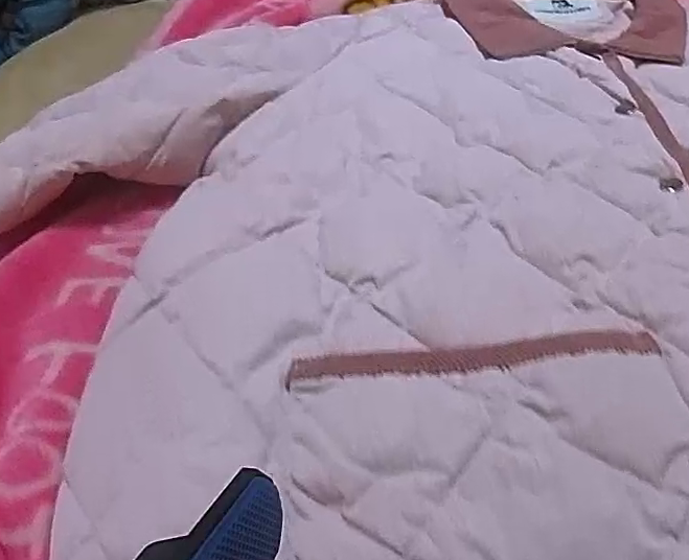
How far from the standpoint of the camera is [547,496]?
0.186 m

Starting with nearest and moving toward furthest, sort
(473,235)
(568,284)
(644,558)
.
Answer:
(644,558) < (568,284) < (473,235)

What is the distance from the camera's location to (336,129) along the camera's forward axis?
0.395 m

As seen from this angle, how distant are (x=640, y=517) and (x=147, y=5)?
843mm

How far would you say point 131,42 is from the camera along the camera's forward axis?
2.266 feet

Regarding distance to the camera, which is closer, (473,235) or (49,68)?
(473,235)

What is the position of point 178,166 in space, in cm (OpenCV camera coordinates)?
(-10.8, -7.0, 39.7)

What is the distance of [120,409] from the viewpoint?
9.38 inches

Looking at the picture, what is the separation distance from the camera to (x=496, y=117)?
40.1 cm

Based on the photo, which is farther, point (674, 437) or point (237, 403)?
point (237, 403)

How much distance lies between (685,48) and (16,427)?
55.7 centimetres

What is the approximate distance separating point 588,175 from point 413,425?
0.198 m

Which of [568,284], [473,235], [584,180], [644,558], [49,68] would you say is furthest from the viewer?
[49,68]

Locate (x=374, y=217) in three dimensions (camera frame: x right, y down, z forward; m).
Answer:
(0.015, -0.031, 0.321)

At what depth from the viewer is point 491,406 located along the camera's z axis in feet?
0.704

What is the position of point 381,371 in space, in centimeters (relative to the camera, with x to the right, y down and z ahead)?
(1.3, 3.4, 23.7)

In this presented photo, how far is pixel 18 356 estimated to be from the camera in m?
0.306

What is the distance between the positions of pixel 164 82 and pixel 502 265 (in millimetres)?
293

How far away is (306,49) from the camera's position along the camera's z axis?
48.7 centimetres

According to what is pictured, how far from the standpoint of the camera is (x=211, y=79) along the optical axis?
441mm

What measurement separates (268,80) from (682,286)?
309 millimetres

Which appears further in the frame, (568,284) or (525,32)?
(525,32)

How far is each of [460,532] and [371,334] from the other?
3.64 inches
